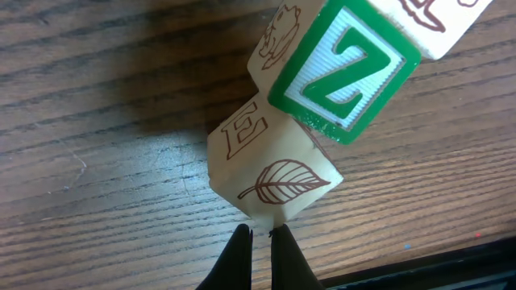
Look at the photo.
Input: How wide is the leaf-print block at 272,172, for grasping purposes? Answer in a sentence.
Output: The span of the leaf-print block at 272,172 from edge to edge is 3 cm.
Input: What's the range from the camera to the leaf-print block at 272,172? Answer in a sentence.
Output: Measured from the camera, the leaf-print block at 272,172 is 7 cm away.
